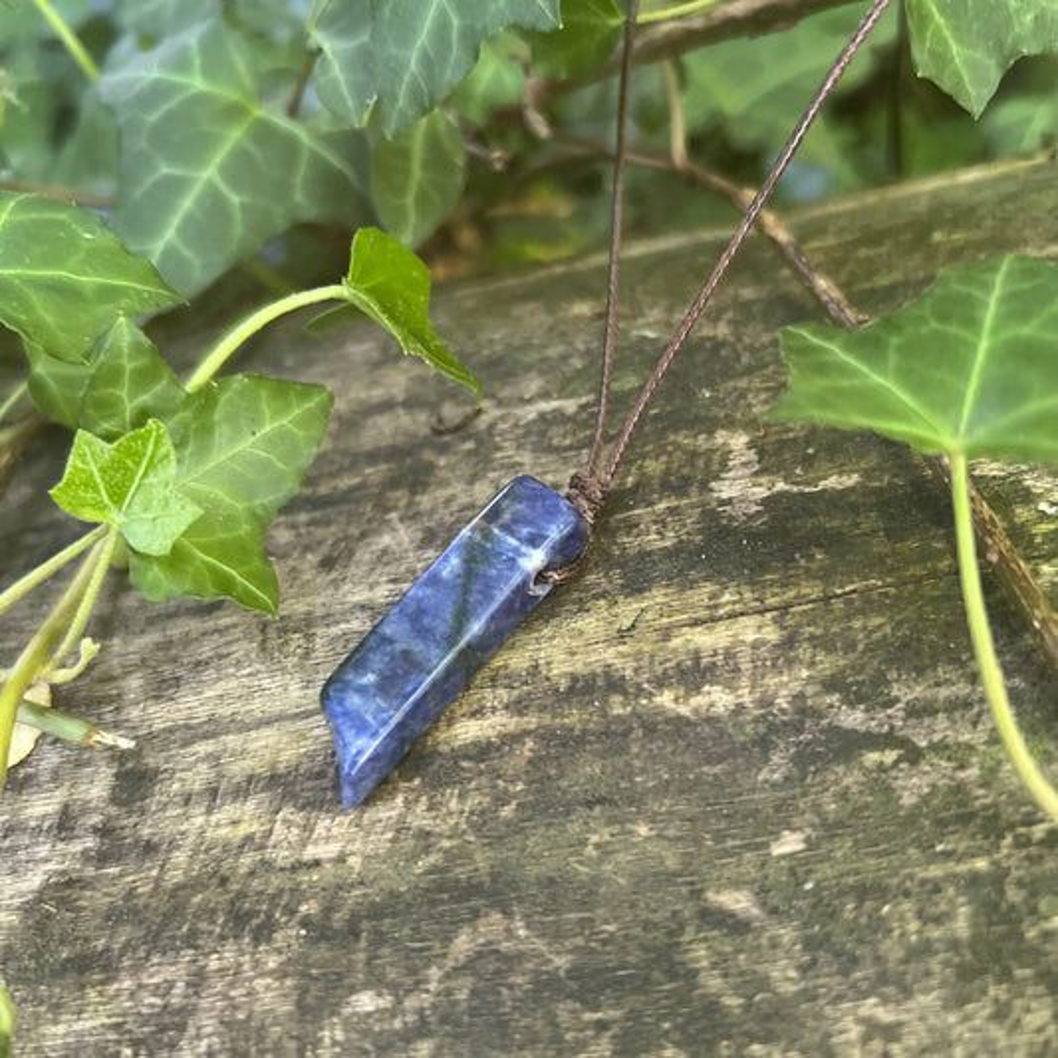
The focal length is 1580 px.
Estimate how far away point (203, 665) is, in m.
0.19
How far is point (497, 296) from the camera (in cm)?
23.6
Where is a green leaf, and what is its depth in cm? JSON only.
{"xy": [217, 159], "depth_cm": 22.4}
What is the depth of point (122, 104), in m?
0.23
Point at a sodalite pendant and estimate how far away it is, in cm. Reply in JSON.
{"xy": [445, 628], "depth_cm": 18.1}
